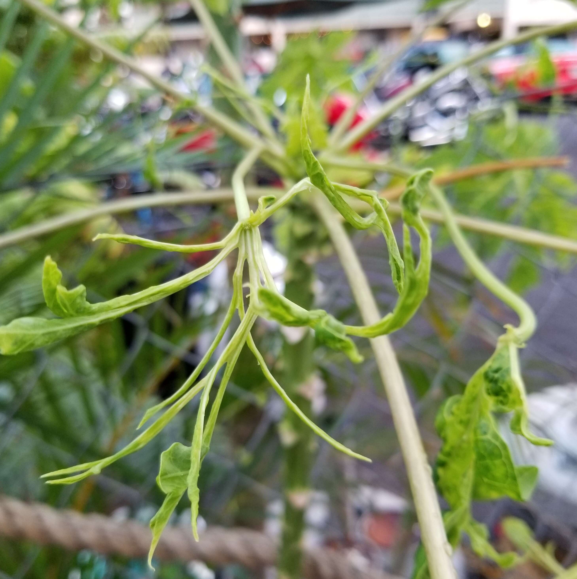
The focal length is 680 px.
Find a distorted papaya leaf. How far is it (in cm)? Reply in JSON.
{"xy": [170, 488], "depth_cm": 34.0}
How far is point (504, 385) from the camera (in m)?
0.396
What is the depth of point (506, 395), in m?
0.396
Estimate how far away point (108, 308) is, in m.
0.342
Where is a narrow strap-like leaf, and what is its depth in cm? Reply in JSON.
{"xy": [295, 407], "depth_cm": 31.8}
